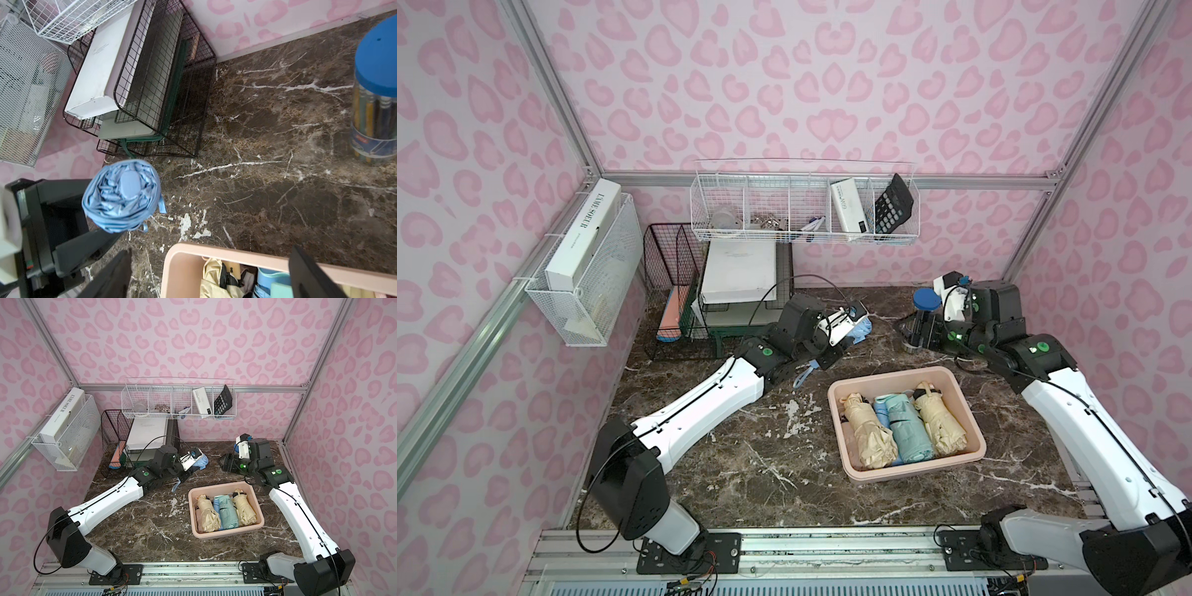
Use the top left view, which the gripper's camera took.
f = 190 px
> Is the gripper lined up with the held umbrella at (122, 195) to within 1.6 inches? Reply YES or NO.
NO.
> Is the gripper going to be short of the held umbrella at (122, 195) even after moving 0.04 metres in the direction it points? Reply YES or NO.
YES.
